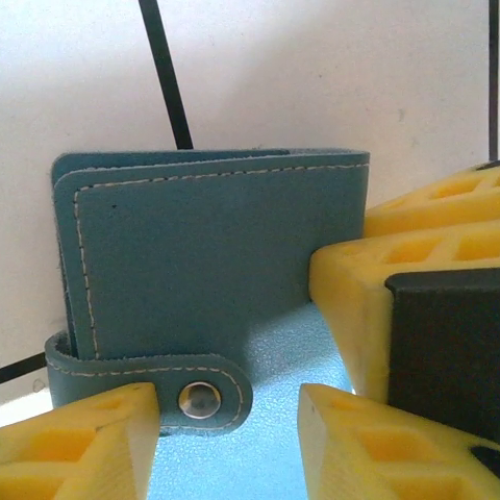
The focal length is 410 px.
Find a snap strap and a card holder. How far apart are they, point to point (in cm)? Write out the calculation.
Snap strap: at (191, 396), depth ≈ 9.3 cm
Card holder: at (202, 261), depth ≈ 9.1 cm
Difference in the image plane ≈ 3.1 cm
Depth difference = 9.3 − 9.1 = 0.2 cm
Distance = √(difference in the image plane² + depth difference²) = √(3.1² + 0.2²) = 3.1 cm
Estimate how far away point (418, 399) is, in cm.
7.1
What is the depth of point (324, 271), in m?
0.09
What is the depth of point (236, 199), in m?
0.09
